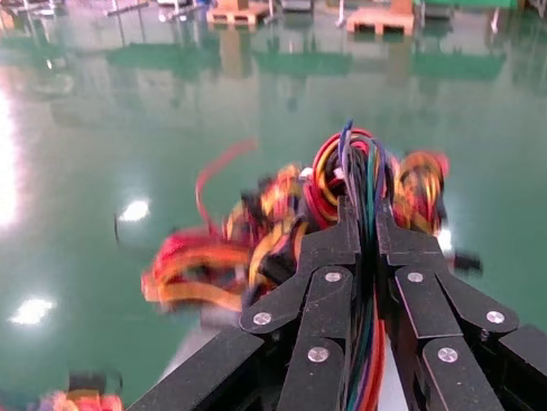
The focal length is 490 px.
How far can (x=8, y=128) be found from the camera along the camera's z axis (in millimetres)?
3307

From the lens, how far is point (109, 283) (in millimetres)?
1903

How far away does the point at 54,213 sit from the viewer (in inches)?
92.91

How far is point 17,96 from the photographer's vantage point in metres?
3.863

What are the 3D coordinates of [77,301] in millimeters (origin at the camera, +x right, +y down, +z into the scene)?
(-684, 340, 1815)

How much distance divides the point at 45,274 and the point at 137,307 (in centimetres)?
44.2

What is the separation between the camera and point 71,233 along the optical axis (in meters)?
2.215

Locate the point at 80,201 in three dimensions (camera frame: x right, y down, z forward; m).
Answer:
(-0.911, -0.018, 2.452)

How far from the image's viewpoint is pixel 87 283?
1908 millimetres

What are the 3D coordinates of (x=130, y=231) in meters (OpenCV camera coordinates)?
(-0.612, 0.115, 2.211)

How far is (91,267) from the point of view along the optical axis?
1.993 metres

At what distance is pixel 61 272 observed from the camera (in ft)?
6.466

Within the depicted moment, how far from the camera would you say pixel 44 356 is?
1591 mm
